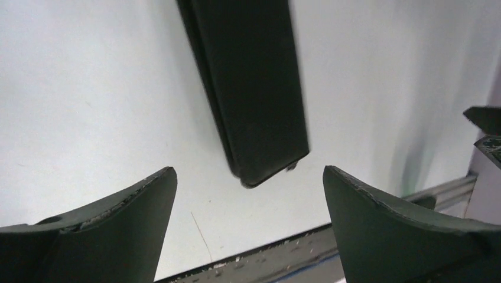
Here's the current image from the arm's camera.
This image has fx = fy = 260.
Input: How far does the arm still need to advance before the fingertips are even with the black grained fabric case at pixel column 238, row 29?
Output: 5.7 inches.
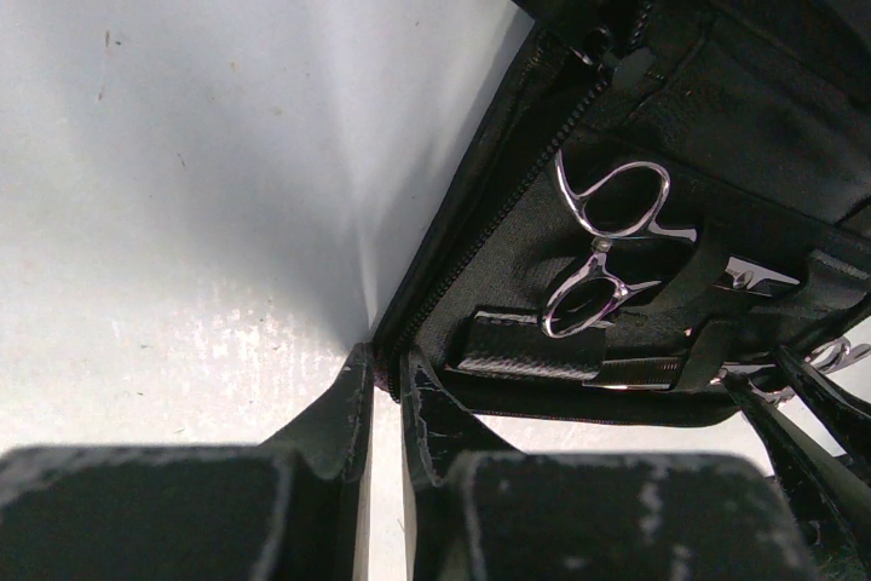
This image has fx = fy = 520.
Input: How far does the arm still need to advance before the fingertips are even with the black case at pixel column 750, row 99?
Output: 1.4 inches.
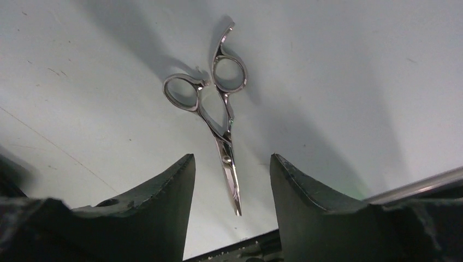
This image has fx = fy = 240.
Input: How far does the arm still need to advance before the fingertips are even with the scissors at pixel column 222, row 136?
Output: 1.2 inches.
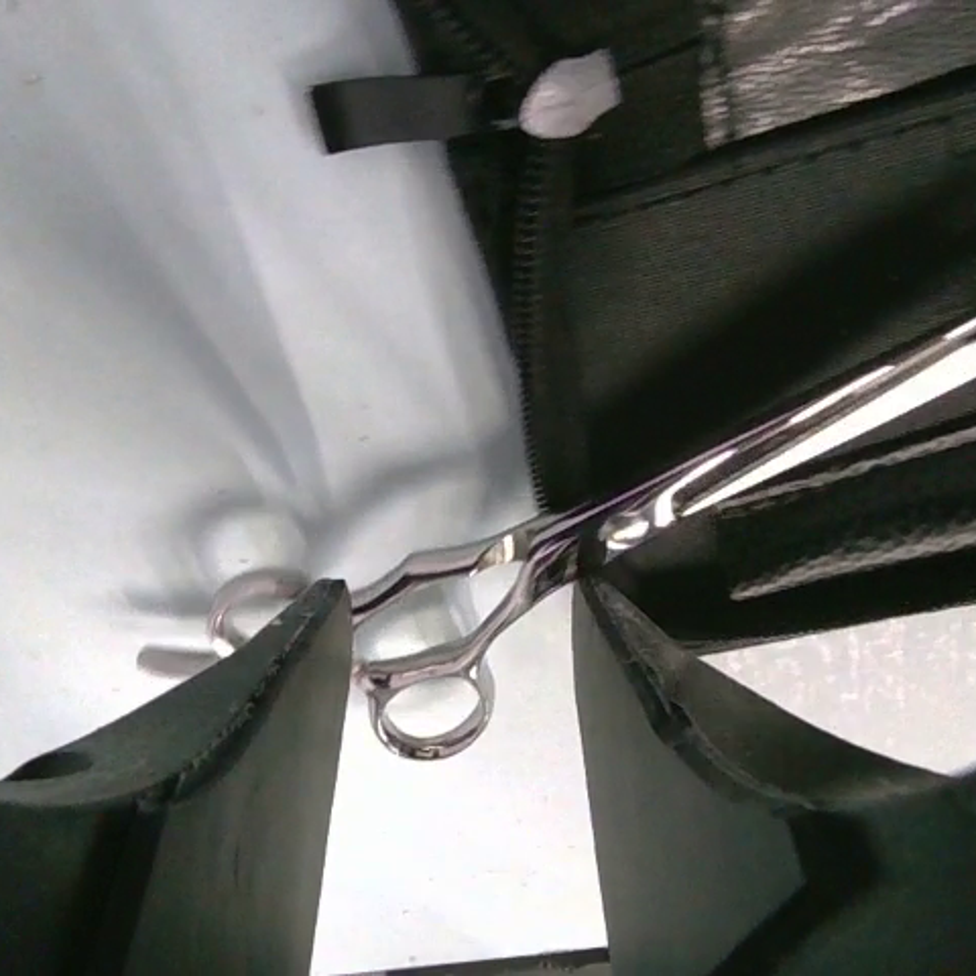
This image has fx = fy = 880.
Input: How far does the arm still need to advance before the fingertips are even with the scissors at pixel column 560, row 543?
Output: 0.3 inches.
